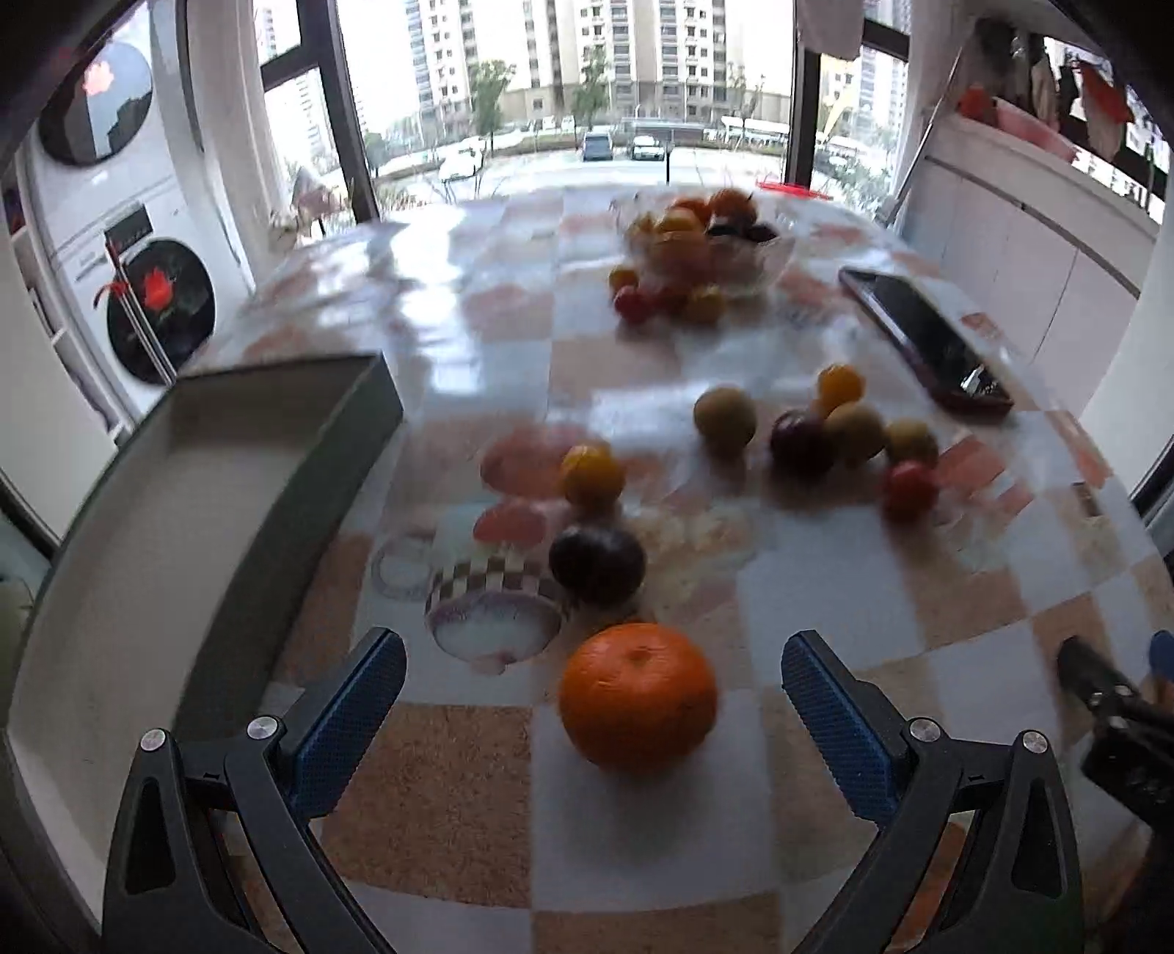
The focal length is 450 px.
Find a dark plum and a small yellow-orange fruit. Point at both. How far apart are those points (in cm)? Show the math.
Dark plum: pixel (596, 563), depth ≈ 12.9 cm
Small yellow-orange fruit: pixel (591, 472), depth ≈ 15.2 cm
Gap across the image ≈ 2.7 cm
Depth gap = 15.2 - 12.9 = 2.3 cm
Total distance = √(gap across the image² + depth gap²) = √(2.7² + 2.3²) = 3.5 cm
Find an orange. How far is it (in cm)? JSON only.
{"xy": [636, 696], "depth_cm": 8.9}
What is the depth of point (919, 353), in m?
0.214
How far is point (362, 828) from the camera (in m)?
0.096
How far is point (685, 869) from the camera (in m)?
0.089
